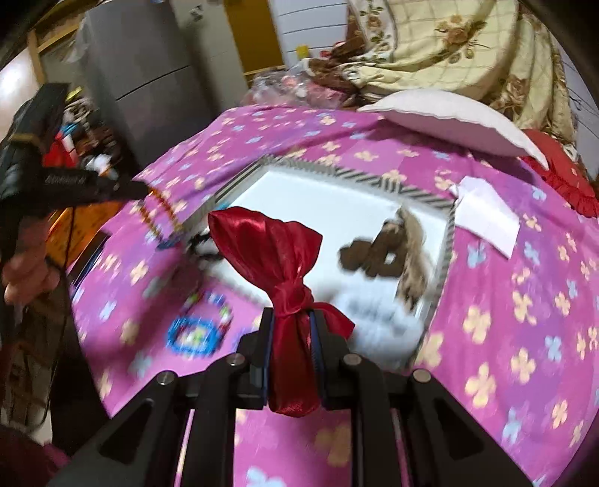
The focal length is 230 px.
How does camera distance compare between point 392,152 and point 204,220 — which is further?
point 392,152

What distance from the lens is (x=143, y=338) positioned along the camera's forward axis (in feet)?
0.80

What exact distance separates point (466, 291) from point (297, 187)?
0.957 ft

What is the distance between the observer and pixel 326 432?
154 millimetres

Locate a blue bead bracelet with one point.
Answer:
[195, 333]

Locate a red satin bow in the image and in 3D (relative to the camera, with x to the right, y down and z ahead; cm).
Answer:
(270, 247), at (-1.0, -0.4, 12.5)

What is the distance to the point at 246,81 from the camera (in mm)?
1162

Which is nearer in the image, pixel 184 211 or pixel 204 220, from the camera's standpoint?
pixel 204 220

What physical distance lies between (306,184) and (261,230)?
265 mm

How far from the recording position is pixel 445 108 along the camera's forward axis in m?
0.30

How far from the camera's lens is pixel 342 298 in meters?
0.23

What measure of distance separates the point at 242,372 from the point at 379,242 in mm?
208

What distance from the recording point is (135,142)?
3.115 ft

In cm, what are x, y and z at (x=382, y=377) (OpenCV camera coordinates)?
(2.9, 3.8, 6.1)

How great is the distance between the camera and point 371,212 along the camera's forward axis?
0.30 meters

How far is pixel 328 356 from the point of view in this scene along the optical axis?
0.259ft

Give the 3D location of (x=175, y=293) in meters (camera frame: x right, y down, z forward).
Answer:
(-0.153, 0.051, 0.280)

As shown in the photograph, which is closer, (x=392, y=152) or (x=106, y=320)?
(x=106, y=320)

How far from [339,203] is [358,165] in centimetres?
12.2
